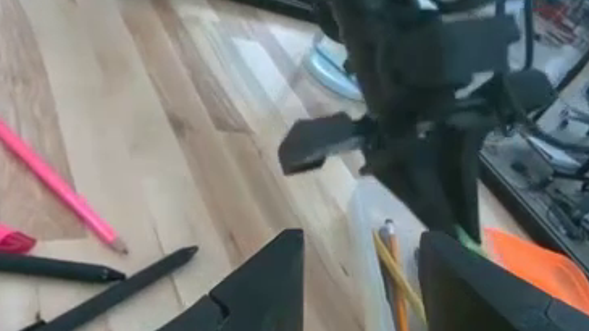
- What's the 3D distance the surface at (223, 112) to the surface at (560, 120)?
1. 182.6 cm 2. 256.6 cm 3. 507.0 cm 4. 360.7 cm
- 4
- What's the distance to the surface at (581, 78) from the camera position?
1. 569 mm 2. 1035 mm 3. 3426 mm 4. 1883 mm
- 3
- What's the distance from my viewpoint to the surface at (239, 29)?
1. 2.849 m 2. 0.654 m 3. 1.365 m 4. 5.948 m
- 2
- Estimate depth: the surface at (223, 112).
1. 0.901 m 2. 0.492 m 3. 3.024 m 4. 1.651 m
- 2
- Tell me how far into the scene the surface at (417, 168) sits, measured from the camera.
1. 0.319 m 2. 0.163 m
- 1
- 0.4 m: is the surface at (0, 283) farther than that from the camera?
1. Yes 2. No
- 2
